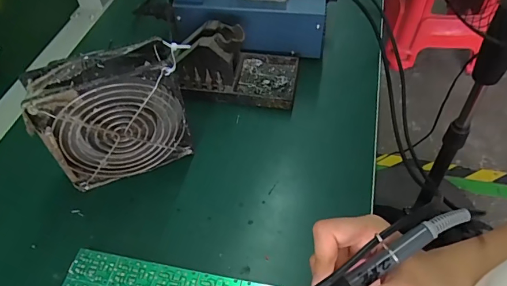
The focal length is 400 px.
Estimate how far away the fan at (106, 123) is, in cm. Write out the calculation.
Edge pixels: (29, 134), (181, 95)
Physical size ≈ 14.6 cm
Apparent size = √((181 - 29)² + (134 - 95)²) = 157 px
Depth = focal length × physical size / apparent size = 400 × 14.6 / 157 = 37.2 cm
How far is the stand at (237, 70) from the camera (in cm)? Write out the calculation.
Edge pixels: (178, 55), (298, 74)
Physical size ≈ 13.9 cm
Apparent size = √((298 - 178)² + (74 - 55)²) = 121 px
Depth = focal length × physical size / apparent size = 400 × 13.9 / 121 = 46.0 cm
